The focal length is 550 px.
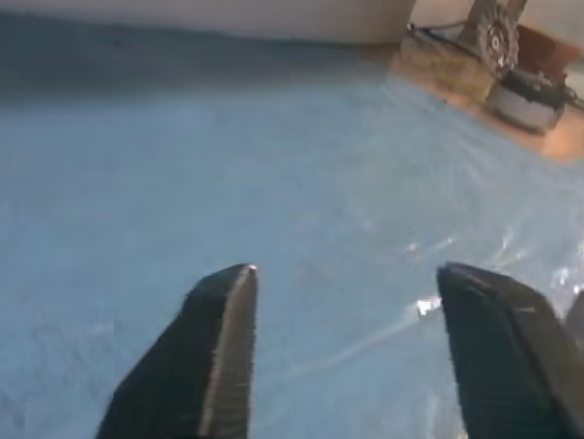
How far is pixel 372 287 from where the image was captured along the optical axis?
28.9 cm

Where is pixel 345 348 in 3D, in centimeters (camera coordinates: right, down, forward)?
(2.4, 5.7, 24.1)

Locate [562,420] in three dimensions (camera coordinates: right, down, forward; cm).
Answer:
(3.1, 2.3, 6.1)

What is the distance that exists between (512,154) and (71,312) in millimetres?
474

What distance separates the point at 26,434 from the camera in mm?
170

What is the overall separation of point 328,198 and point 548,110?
1.360 ft

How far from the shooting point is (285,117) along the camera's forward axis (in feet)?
1.586

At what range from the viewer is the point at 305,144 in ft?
1.445

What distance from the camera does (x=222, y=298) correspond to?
82 mm

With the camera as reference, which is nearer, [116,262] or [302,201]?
[116,262]

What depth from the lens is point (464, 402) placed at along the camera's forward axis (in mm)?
94

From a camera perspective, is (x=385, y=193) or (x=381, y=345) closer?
(x=381, y=345)

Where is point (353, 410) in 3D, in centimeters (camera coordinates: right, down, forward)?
(2.4, 7.5, 21.0)

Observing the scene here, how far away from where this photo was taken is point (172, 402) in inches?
2.55

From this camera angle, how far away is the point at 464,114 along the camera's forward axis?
2.111ft

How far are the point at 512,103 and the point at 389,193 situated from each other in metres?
0.343

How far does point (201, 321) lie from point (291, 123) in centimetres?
40.8

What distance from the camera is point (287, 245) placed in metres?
0.305

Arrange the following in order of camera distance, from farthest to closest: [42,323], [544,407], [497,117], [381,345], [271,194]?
[497,117] → [271,194] → [381,345] → [42,323] → [544,407]

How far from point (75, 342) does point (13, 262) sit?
5.7 cm

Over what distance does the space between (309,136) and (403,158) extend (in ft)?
0.274

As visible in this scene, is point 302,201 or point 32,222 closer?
point 32,222

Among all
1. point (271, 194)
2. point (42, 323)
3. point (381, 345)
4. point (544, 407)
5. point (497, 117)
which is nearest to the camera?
point (544, 407)
